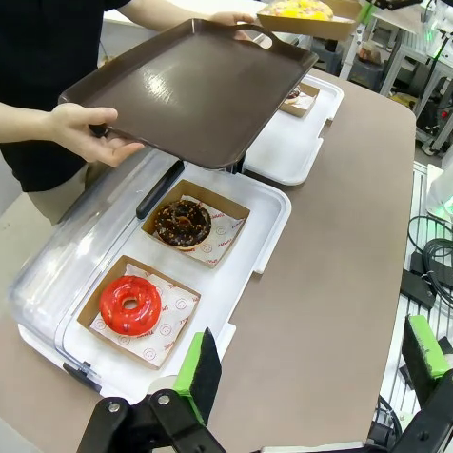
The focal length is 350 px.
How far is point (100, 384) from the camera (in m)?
0.387
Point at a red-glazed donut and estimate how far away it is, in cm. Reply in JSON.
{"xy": [130, 322], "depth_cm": 43.6}
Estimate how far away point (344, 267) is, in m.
0.612
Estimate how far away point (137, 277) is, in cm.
48.1
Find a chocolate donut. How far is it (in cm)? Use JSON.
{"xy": [183, 224], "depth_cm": 55.8}
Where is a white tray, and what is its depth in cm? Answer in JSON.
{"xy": [118, 372], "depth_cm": 41.2}
